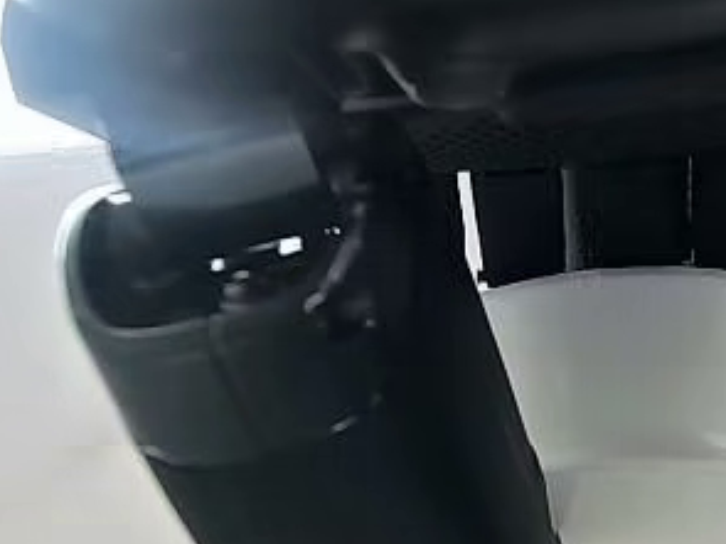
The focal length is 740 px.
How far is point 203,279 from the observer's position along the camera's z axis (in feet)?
0.216

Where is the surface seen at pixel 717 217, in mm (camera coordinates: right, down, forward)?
(60, -10, 119)

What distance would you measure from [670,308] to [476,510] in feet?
0.195

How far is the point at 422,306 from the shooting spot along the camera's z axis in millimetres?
64

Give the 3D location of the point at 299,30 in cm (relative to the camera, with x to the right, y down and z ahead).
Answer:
(-0.4, -1.7, 5.6)

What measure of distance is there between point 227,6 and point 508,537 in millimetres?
54

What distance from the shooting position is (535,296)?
0.117m

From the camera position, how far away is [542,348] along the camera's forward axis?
11.6 centimetres

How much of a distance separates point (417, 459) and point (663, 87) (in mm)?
38

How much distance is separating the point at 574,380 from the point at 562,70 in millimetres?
70

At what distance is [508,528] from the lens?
7.3 centimetres

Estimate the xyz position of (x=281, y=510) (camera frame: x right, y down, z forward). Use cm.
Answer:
(-0.7, 2.1, 6.7)

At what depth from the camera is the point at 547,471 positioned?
0.378ft

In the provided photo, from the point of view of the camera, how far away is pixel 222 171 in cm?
6.2

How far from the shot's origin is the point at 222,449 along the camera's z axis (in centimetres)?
6.5

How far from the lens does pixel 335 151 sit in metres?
0.060

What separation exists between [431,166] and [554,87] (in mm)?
18
